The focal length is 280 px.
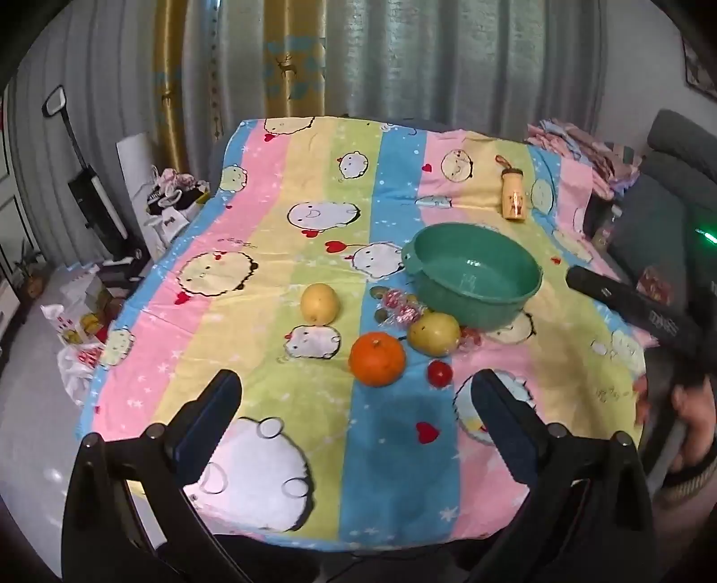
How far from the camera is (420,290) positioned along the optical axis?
0.37 meters

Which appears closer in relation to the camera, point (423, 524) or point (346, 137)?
point (423, 524)

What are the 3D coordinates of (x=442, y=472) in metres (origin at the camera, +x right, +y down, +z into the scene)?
(0.075, 0.165, 0.204)

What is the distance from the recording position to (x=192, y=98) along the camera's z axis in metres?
0.72

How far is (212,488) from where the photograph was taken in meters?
0.18

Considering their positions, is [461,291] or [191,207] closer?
[461,291]

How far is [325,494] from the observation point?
189 mm

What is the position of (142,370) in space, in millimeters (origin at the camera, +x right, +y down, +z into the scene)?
(-282, 100, 263)

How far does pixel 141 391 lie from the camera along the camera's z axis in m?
0.24

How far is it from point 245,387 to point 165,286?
0.863ft

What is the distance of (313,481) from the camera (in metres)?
0.20

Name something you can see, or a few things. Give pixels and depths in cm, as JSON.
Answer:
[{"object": "small red tomato", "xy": [439, 373], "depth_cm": 27.6}, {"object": "yellow-green pear", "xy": [434, 334], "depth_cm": 29.3}, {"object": "empty green bowl", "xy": [475, 276], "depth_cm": 43.8}, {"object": "small beige bottle", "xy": [514, 194], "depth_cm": 59.6}, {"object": "striped cartoon tablecloth", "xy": [269, 251], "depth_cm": 47.5}]

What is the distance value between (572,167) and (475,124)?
518 millimetres

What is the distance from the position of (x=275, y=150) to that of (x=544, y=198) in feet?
2.57

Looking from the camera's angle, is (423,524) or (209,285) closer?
(423,524)

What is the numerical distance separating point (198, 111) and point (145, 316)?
0.94 meters

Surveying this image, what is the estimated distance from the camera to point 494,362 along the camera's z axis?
0.30m

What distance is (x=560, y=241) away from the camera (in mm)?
597
